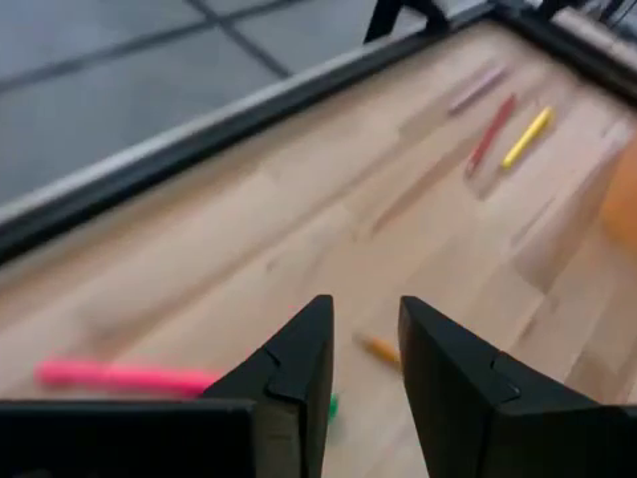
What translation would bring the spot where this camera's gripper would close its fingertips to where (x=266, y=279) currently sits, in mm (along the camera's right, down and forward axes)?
(-51, 9, 201)

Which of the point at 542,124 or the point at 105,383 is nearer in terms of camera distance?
the point at 105,383

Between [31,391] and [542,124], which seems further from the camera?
[542,124]

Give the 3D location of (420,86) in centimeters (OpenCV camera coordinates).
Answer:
(11.6, -17.3, 48.6)

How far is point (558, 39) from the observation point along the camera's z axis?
0.610 metres

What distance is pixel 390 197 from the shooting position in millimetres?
379

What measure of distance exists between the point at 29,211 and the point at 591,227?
475 millimetres

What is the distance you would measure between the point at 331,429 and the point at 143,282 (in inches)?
6.09

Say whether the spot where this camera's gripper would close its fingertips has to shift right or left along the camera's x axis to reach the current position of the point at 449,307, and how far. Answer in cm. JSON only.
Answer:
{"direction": "right", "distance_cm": 8.6}

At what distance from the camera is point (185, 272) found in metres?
0.300

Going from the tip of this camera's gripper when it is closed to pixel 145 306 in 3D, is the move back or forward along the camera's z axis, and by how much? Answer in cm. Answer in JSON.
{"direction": "forward", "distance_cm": 17.2}

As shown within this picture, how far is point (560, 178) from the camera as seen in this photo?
1.451 ft

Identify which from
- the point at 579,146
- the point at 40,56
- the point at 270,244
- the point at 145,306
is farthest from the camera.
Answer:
the point at 40,56

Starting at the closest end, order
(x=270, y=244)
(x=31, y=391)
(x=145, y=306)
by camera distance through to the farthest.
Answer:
(x=31, y=391)
(x=145, y=306)
(x=270, y=244)

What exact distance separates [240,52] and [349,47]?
54.9 cm

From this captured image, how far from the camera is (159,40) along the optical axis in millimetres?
1864

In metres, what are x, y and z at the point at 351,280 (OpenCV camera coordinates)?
(0.025, 0.031, 0.322)

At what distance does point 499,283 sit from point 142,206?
0.942 ft

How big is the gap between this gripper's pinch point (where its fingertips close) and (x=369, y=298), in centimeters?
21.1

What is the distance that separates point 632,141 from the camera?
0.472 m

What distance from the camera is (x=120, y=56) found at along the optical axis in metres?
1.751

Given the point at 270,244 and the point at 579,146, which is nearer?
the point at 270,244

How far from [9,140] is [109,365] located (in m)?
1.503

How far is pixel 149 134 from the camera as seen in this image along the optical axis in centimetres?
153.3

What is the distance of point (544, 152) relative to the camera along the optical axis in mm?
464

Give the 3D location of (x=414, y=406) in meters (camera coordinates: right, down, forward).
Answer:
(0.021, 0.037, 0.093)
